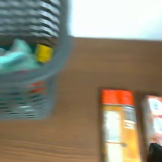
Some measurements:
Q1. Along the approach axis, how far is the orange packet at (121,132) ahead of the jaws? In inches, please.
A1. Roughly 10.1 inches ahead of the tips.

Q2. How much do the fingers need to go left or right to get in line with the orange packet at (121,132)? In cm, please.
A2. 13.5 centimeters right, approximately.

